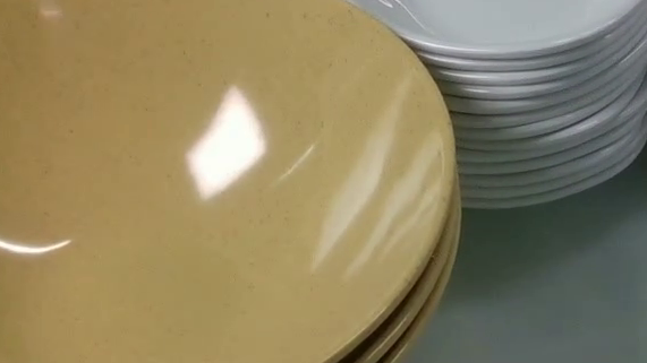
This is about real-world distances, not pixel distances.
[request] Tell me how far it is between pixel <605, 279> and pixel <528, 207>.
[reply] Approx. 5.1 centimetres
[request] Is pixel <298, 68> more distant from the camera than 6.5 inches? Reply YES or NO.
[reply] YES
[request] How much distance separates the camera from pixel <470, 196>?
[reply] Approx. 40.2 centimetres
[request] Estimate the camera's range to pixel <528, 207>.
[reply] Approx. 44.3 centimetres
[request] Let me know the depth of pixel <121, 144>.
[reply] Approx. 40.3 centimetres
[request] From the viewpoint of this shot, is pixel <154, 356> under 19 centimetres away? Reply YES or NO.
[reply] NO
